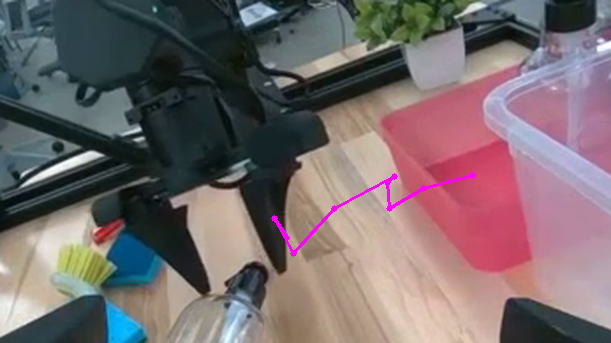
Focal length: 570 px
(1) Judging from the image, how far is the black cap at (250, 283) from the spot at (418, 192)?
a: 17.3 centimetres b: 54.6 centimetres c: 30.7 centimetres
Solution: a: 17.3 centimetres
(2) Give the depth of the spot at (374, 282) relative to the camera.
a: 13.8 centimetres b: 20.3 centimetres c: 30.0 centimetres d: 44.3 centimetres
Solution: d: 44.3 centimetres
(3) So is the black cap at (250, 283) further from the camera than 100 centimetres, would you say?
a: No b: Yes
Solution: a: No
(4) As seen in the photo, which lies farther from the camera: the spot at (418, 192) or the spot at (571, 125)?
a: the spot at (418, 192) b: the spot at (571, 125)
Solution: a: the spot at (418, 192)
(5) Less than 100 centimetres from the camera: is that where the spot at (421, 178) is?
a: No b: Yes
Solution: b: Yes
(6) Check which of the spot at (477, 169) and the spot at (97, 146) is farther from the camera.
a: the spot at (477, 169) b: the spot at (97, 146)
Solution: b: the spot at (97, 146)
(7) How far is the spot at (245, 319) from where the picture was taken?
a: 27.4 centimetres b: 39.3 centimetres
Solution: b: 39.3 centimetres
